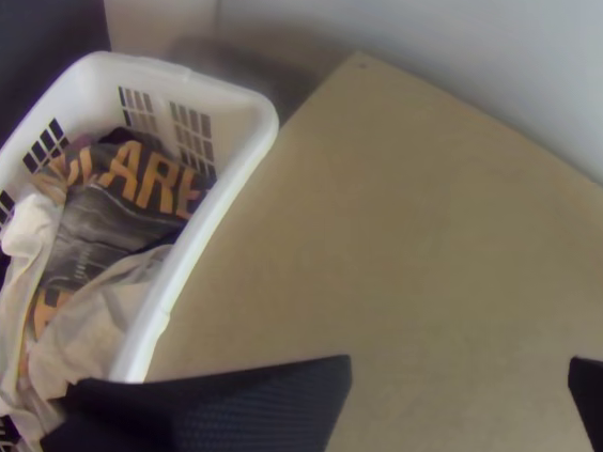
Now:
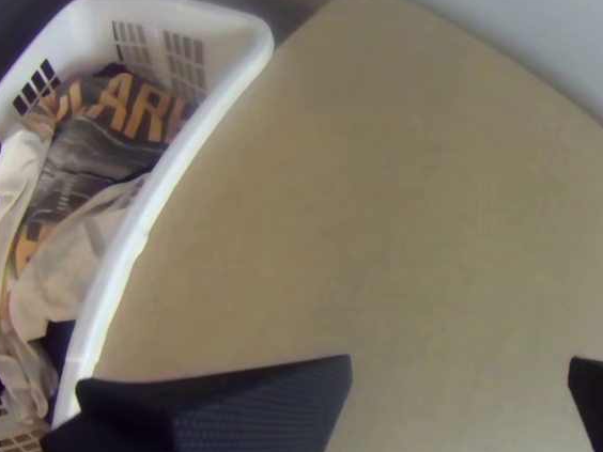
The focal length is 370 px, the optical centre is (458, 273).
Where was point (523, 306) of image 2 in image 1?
[530, 367]
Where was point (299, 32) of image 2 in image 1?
[302, 109]
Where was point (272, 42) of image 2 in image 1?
[276, 120]
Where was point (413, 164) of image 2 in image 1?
[419, 238]
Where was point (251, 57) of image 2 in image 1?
[259, 135]
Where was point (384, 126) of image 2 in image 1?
[389, 203]
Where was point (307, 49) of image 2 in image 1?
[311, 126]
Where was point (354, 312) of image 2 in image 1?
[372, 384]
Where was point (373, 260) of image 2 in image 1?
[387, 334]
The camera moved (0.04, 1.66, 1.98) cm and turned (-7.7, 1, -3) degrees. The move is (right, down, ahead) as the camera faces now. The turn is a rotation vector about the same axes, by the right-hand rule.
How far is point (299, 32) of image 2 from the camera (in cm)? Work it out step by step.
Match in image 1: (302, 109)
Lens distortion: too large to triangulate
Estimated depth ≈ 28.8 cm
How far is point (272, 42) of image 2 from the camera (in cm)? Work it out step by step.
Match in image 1: (276, 120)
Lens distortion: too large to triangulate
Estimated depth ≈ 26.3 cm
